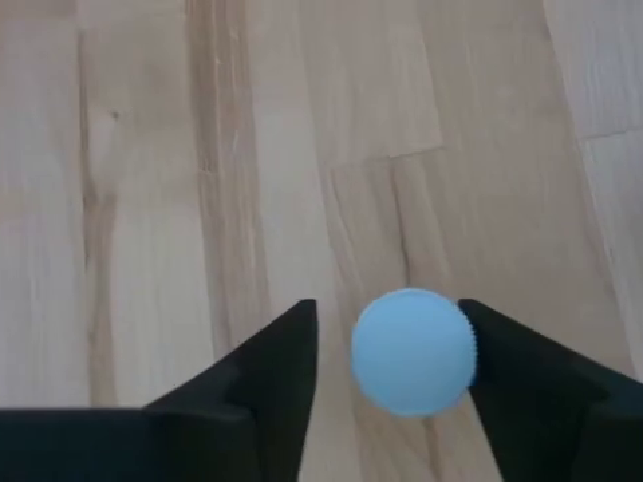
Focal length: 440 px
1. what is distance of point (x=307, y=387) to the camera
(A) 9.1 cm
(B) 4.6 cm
(A) 9.1 cm
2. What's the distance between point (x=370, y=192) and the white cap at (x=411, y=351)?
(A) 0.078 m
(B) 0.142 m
(A) 0.078 m
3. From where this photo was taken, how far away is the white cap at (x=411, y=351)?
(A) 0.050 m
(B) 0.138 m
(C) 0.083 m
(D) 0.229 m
(C) 0.083 m
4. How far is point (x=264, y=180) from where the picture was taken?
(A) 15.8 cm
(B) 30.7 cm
(A) 15.8 cm
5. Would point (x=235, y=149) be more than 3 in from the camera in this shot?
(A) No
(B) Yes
(B) Yes
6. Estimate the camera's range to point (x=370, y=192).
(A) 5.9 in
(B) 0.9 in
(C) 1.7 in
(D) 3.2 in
(A) 5.9 in
